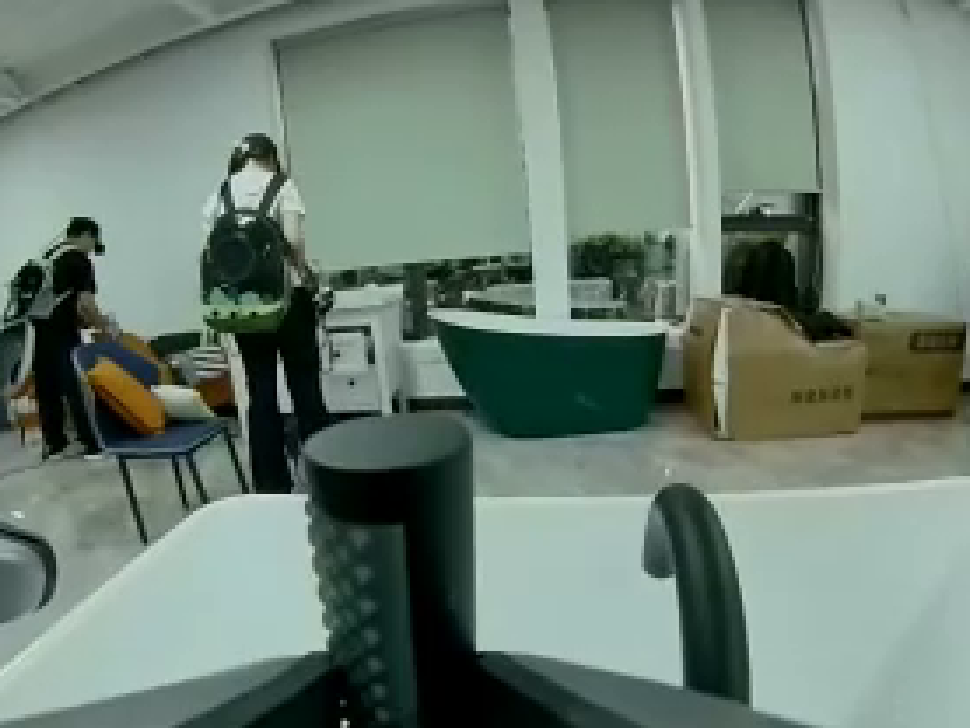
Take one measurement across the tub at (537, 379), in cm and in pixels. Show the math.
Real span ≈ 102.3 cm
Edge pixels: (453, 370), (655, 384)
Apparent span = √((655 − 453)² + (384 − 370)²) = 202 px
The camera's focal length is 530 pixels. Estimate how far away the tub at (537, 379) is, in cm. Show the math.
Depth = focal length × real span ÷ apparent span = 530 × 102.3 ÷ 202 = 268.4 cm
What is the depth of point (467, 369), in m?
2.671
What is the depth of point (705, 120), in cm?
258.2
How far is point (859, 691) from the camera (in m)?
0.655
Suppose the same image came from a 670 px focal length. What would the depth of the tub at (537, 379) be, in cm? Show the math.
Depth = focal length × real span ÷ apparent span = 670 × 102.3 ÷ 202 = 339.3 cm
